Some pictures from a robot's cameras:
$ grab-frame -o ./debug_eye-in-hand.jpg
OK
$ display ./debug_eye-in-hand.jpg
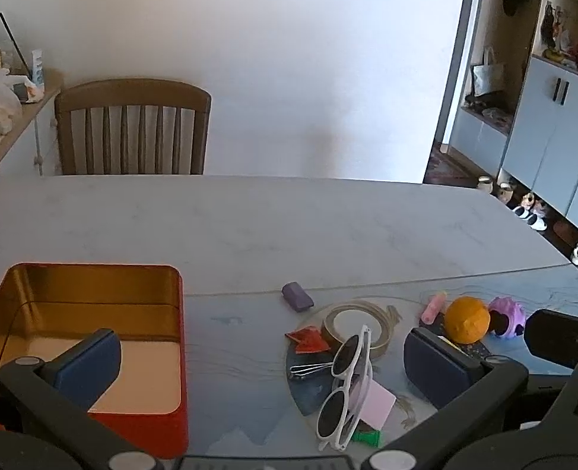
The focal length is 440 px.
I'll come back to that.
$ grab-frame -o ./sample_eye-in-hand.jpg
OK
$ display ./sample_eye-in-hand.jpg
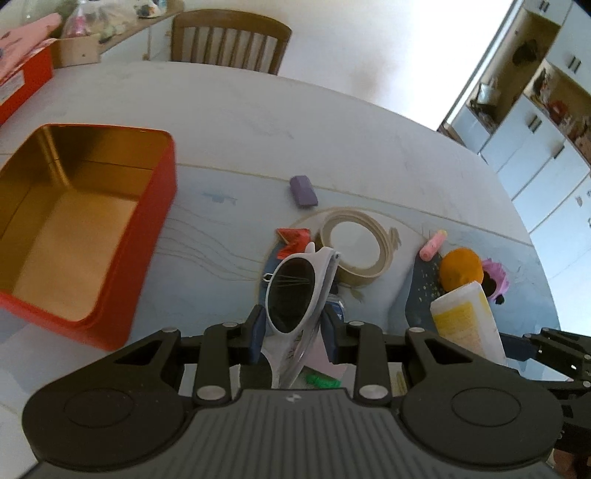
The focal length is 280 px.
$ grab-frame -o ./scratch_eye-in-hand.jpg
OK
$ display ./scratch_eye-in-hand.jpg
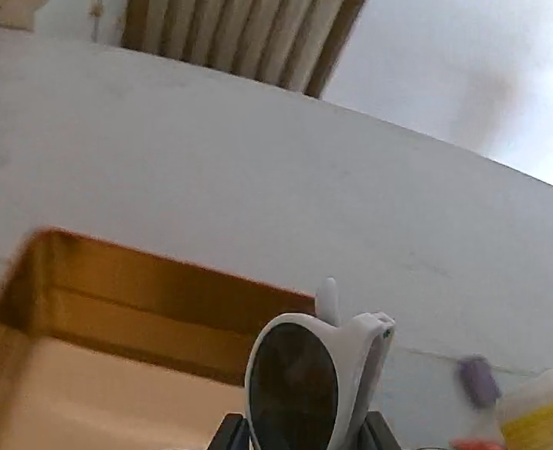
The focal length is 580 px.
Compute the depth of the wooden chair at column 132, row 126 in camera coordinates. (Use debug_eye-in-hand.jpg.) That's 1221 millimeters.
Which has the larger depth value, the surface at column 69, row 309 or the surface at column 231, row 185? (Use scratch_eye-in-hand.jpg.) Probably the surface at column 231, row 185.
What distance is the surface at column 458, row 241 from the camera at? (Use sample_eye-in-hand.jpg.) The camera is 337 millimeters from the surface at column 458, row 241.
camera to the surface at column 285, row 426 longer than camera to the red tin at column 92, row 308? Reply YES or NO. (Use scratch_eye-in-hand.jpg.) NO.
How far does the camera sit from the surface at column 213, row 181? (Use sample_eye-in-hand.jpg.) The depth is 280 millimeters.
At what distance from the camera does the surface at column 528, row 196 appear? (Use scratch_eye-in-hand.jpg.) It's about 611 millimeters away.
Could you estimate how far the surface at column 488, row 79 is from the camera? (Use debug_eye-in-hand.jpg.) It's roughly 2909 millimeters from the lens.
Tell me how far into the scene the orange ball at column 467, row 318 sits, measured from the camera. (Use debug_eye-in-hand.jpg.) It's 455 millimeters away.
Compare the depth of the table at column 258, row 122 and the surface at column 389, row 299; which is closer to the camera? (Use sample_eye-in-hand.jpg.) Should be the surface at column 389, row 299.
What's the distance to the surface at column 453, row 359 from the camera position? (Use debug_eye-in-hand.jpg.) Its depth is about 108 millimeters.
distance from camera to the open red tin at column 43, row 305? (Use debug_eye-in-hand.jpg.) Close to 421 millimeters.
